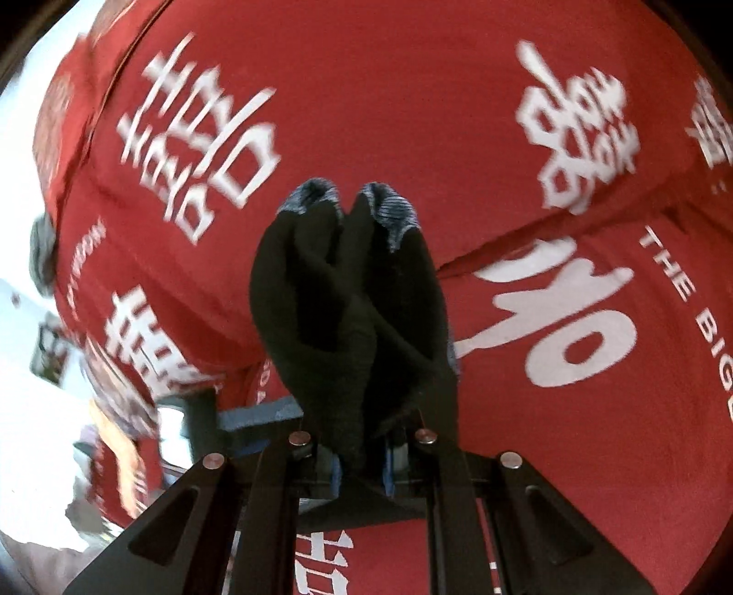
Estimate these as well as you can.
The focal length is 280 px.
distance camera the surface at (410, 177)
A rough figure will do. 252 mm
Please verify whether the lens is less than 100 mm from the surface at (359, 96). Return a boolean. false
Kindly provide the distance between the surface at (159, 284) and the surface at (410, 177). A rough figure will do. 464 mm
How far does the camera sit from the surface at (159, 284)? A rough figure will do. 427 mm
How far is the surface at (391, 536) from where the picture was taken? A rough figure will do. 210 mm
As seen in the photo, which lies farther from the camera: the surface at (544, 154) or the surface at (564, 487)? the surface at (544, 154)
camera to the surface at (226, 293) distance pls
A rough figure will do. 390 mm
The surface at (564, 487) from the surface at (544, 154), distance? A rough figure will do. 307 mm
